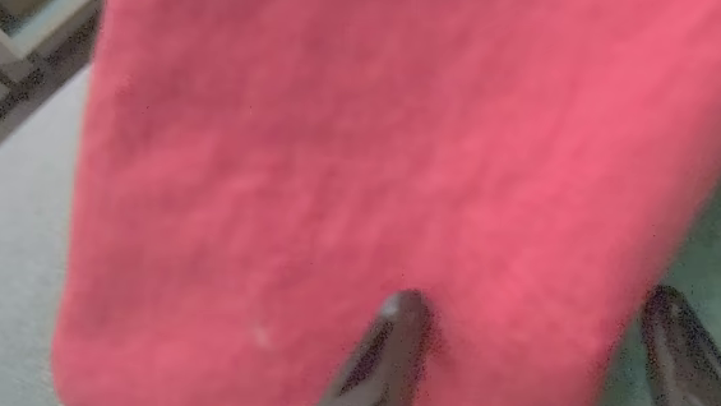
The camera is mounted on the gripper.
Camera-to-spot at pixel (23,272) range, in millimetres? Answer in JSON.
Answer: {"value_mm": 289}
How far from the camera would you say the spot at pixel (110,115) is, in millimetres? Answer in JSON.
Answer: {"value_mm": 122}
For this image, determine the depth of the spot at pixel (282,166). In millimetres, please. Answer in JSON.
Answer: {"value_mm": 115}
How far does the camera sit from the spot at pixel (336,245), in millimetres? Answer in JSON.
Answer: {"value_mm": 112}
what is distance between the spot at pixel (110,115) and the spot at pixel (23,272)
In millimetres, please. Answer in JSON.
Answer: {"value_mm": 195}
At what distance from the camera does the spot at pixel (121,404) appear, in millimetres? Answer in JSON.
Answer: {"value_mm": 123}
Find the depth of the spot at pixel (199,194). In millimetres, please. Answer in JSON.
Answer: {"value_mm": 118}
How far is the spot at pixel (397,78) from me, looking through this camera, in millimetres? Answer in JSON.
Answer: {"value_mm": 108}
